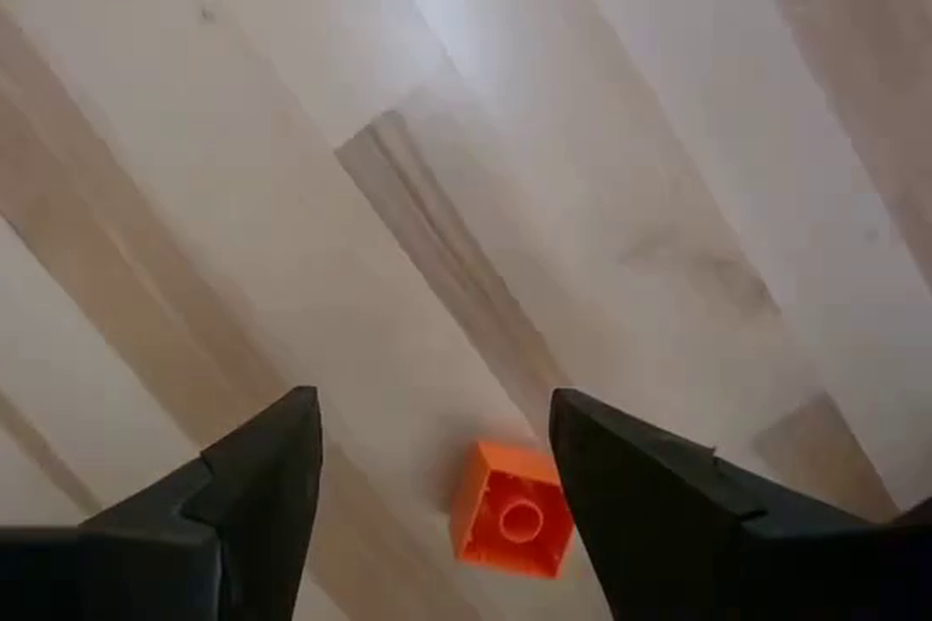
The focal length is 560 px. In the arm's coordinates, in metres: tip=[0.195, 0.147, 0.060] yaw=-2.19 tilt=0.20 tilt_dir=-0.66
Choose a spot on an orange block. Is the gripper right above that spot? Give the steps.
Orange block: pixel (510, 516)
Going straight down, the gripper lands at: (422, 339)
Error right in the picture ≈ 0.026 m
Error up in the picture ≈ -0.052 m
Picture right, in the arm's axes = (cos(yaw), sin(yaw)) = (cos(-2.19), sin(-2.19)) = (-0.580, -0.814)
Picture up, in the arm's axes = (-sin(yaw), cos(yaw)) = (0.814, -0.580)
Move = error right * picture right + error up * picture up = 0.026 * (-0.580, -0.814) + (-0.052) * (0.814, -0.580) = (-0.057, 0.009) m
Target = tip + move = (0.195, 0.147) + (-0.057, 0.009) = (0.138, 0.156) m
Distance to move = sqrt((-0.057)^2 + 0.009^2) = 0.058 m
Lined up (within 0.02 m)? 0.058 >= 0.02, so no
